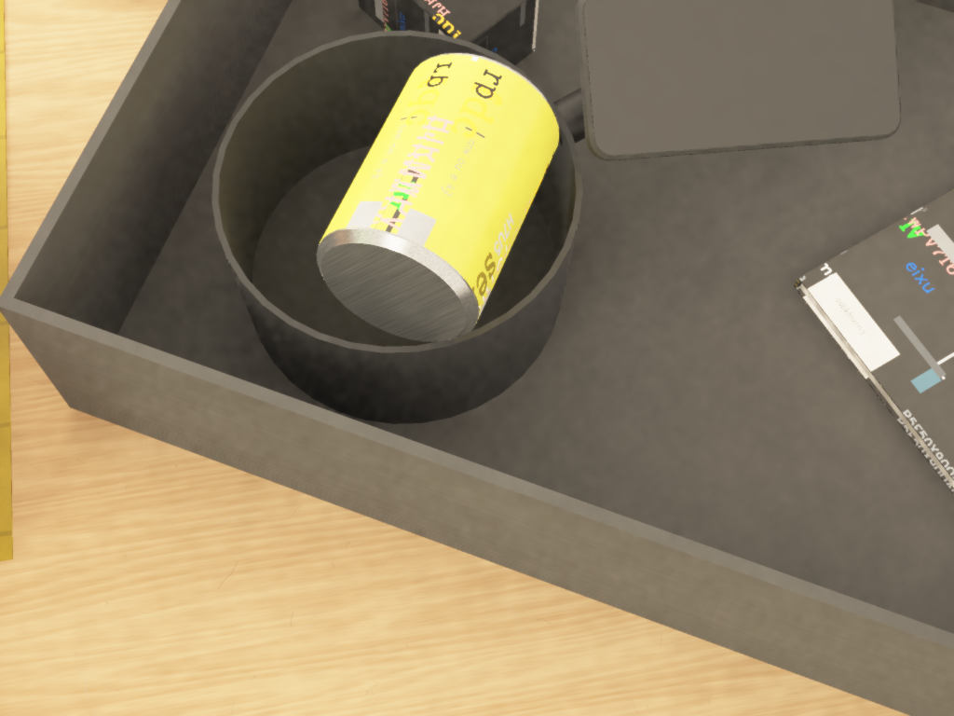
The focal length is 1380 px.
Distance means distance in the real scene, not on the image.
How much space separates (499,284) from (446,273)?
16.1 centimetres

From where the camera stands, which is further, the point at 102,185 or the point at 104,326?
the point at 104,326

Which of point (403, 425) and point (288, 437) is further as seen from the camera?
point (403, 425)

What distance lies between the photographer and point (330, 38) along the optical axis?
778 mm

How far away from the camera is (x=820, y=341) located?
0.707 metres

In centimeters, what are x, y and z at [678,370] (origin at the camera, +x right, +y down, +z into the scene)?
(10.2, 0.6, 70.0)

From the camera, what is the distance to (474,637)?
0.649 metres

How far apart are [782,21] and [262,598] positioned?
0.364 m

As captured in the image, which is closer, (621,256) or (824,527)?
(824,527)

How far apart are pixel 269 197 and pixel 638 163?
0.654 ft

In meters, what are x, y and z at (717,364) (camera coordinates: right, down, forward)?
(0.123, 0.004, 0.701)

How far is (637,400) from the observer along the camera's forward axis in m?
0.693

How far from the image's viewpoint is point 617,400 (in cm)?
69.3

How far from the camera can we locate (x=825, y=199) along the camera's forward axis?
0.740 meters

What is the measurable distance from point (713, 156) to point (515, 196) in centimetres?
20.2

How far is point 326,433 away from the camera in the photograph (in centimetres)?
57.5

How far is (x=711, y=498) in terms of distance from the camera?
0.673 metres

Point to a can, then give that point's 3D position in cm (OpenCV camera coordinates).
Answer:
(440, 198), at (-1.5, -6.5, 56.1)
